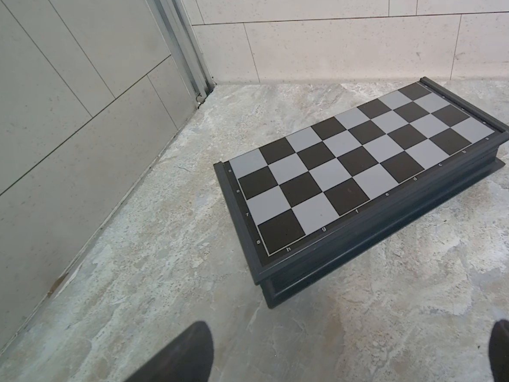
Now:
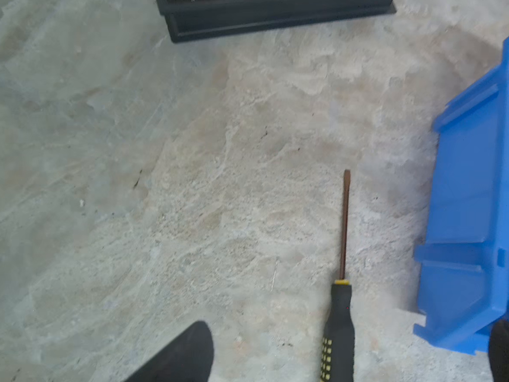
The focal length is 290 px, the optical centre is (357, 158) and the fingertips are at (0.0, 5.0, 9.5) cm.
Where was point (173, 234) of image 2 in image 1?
out of view
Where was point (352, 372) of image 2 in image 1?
out of view
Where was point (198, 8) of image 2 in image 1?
[296, 257]
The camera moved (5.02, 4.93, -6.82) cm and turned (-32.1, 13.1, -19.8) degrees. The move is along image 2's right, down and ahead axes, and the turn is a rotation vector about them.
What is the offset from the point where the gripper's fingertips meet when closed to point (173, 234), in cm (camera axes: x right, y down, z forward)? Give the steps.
Same point in image 1: out of view, so can't triangulate
Estimated depth ≈ 23.2 cm
Right of the camera ≈ -14.7 cm
Down from the camera ≈ 5.7 cm
Offset = (right, down, depth) - fingertips = (-14.7, 5.7, 23.2) - (0.0, 5.0, 9.5) = (-14.7, 0.7, 13.7) cm
Would closing now pinch that exact spot? no
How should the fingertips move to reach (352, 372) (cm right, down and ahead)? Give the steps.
Same point in image 1: out of view, so can't triangulate
Estimated depth ≈ 23.4 cm
Right of the camera ≈ -0.4 cm
Down from the camera ≈ 16.2 cm
Offset = (right, down, depth) - fingertips = (-0.4, 16.2, 23.4) - (0.0, 5.0, 9.5) = (-0.4, 11.2, 13.9) cm
Would closing now pinch that exact spot? no
